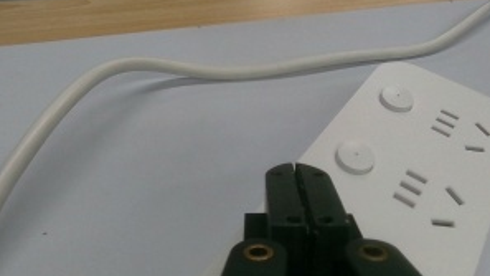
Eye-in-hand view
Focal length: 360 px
Query: To approach the strip, should a gripper at the image's centre head left or right in the picture?
Result: right
Query: Numbering the items starting from the image's right edge, which gets number 1, the strip or the round button at (353, 156)?
Result: the strip
